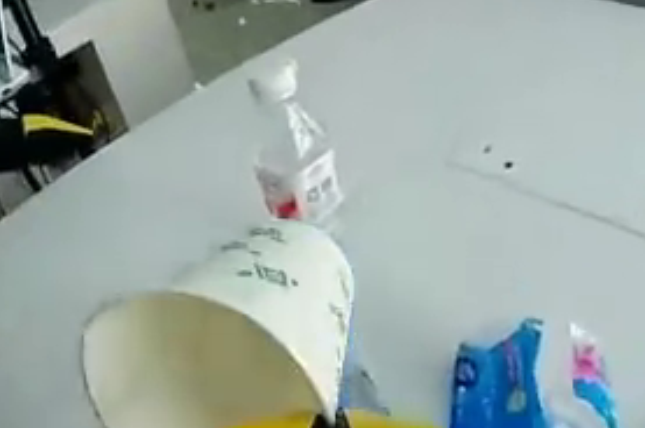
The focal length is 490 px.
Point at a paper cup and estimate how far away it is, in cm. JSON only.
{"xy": [241, 345], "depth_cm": 11.9}
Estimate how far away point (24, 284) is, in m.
0.481
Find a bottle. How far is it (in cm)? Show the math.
Pixel: (296, 159)
Endpoints: (259, 151), (326, 139)
Apparent size = sqrt((326 - 259)^2 + (151 - 139)^2) = 68 px
True size: about 4.8 cm
Distance = focal length * true size / apparent size = 490 * 4.8 / 68 = 34.6 cm
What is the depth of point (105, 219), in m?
0.549
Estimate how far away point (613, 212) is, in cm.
39.9
